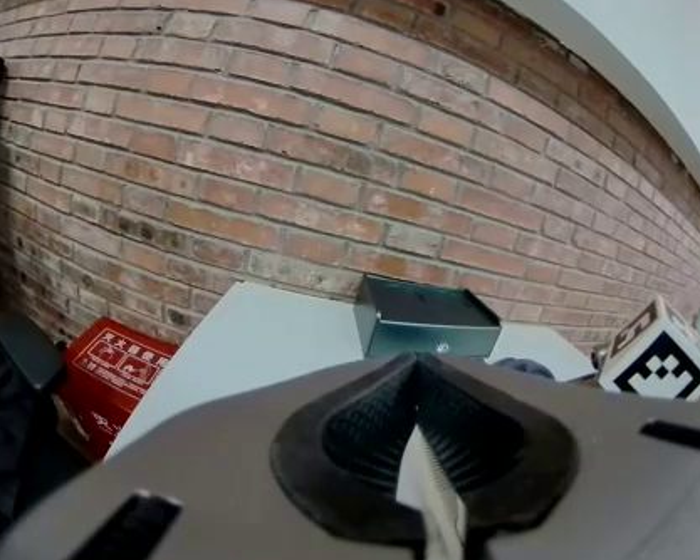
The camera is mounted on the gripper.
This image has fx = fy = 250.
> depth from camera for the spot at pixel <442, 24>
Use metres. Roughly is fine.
0.30
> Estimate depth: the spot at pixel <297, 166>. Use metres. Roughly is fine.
0.43
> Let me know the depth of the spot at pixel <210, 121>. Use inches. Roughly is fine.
16
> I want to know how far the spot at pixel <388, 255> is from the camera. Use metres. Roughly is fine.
0.50
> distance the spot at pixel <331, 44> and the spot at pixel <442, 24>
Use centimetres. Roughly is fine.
22
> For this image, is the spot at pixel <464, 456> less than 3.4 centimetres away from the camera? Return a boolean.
false
